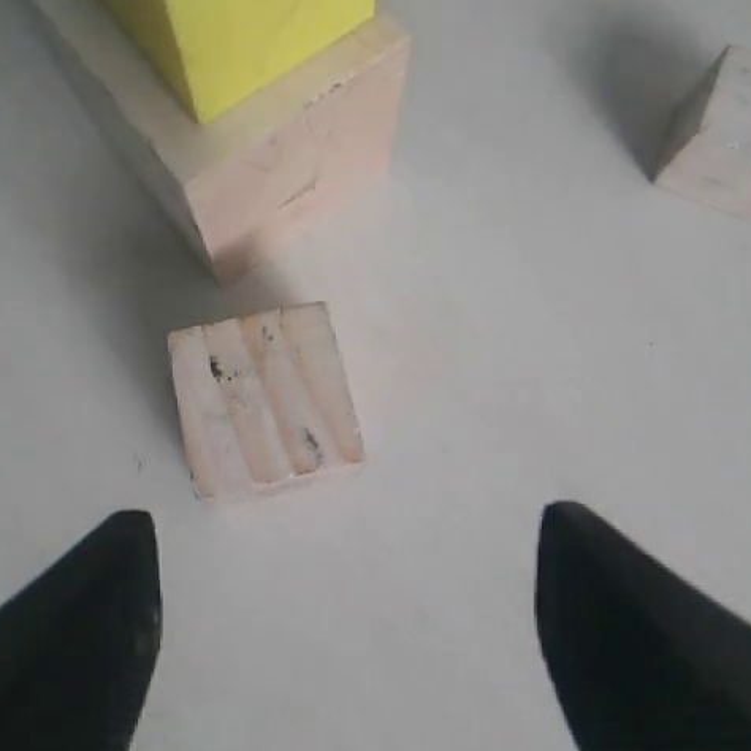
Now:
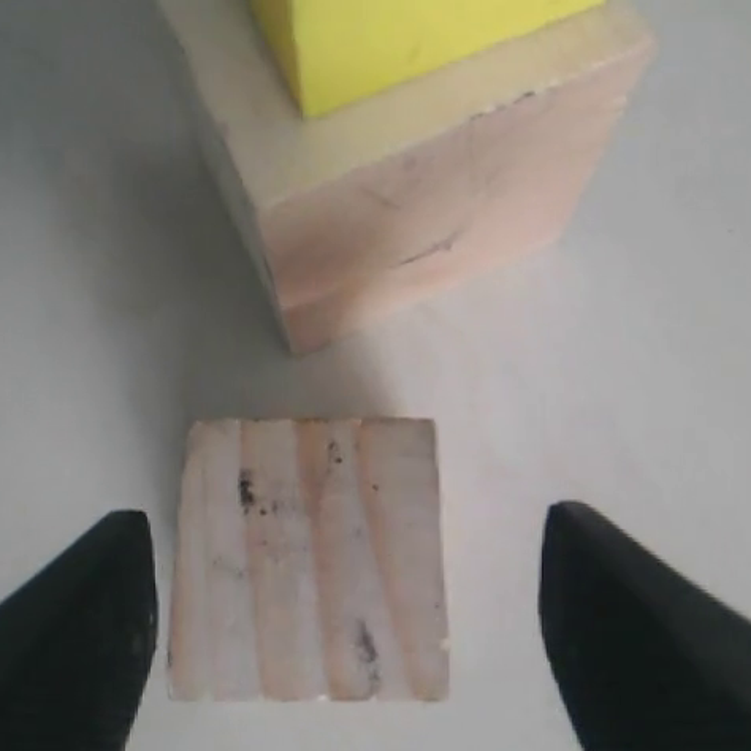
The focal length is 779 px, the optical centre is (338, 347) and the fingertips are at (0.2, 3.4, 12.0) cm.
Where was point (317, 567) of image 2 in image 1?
[271, 404]
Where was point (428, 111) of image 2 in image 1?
[277, 107]
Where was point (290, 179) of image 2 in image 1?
[199, 165]
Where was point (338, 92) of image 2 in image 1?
[218, 104]
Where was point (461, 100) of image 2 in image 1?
[296, 96]
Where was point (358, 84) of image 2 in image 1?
[230, 97]
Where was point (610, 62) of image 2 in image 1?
[384, 55]
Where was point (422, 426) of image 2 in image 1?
[319, 306]
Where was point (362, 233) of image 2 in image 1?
[252, 191]
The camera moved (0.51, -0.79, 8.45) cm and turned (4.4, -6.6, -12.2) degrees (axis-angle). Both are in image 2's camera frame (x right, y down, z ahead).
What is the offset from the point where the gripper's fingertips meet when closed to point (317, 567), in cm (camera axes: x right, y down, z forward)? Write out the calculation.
Same point in image 1: (271, 404)
Lens distortion: small
Without the rotation = (271, 404) rotated by (-4.4, 6.6, 12.2) degrees = (343, 458)
Shift in y = 458 - 567 = -109 px
Pixels from centre = 458 - 347 = 111 px
Depth = (focal length * move down - pixels from centre * move ahead) / shift = (779 * (-0.79) - 111 * 8.45) / (-109) = (-615.41 - 937.95) / (-109) = -1553.36 / (-109) = 14.3 cm
Right of the camera = (x - centre x) * depth / focal length = (317 - 338) * 14.3 / 779 = -0.4 cm
Down from the camera = (y - centre y) * depth / focal length = (567 - 347) * 14.3 / 779 = 4.0 cm
Offset = (right, down, depth) - fingertips = (-0.4, 4.0, 14.3) - (0.2, 3.4, 12.0) = (-0.6, 0.6, 2.3) cm
Would the fingertips close on that exact spot? no
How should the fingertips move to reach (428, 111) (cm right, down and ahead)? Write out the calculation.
Same point in image 1: (277, 107)
Lens distortion: small
Without the rotation = (277, 107) rotated by (-4.4, 6.6, 12.2) degrees = (411, 173)
Shift in y = 173 - 111 = 62 px
Pixels from centre = 173 - 347 = -174 px
Depth = (focal length * move down - pixels from centre * move ahead) / shift = (779 * (-0.79) - (-174) * 8.45) / 62 = (-615.41 - (-1470.3)) / 62 = 854.89 / 62 = 13.8 cm
Right of the camera = (x - centre x) * depth / focal length = (428 - 338) * 13.8 / 779 = 1.6 cm
Down from the camera = (y - centre y) * depth / focal length = (111 - 347) * 13.8 / 779 = -4.2 cm
Offset = (right, down, depth) - fingertips = (1.6, -4.2, 13.8) - (0.2, 3.4, 12.0) = (1.4, -7.6, 1.8) cm
Would the fingertips close on that exact spot? no
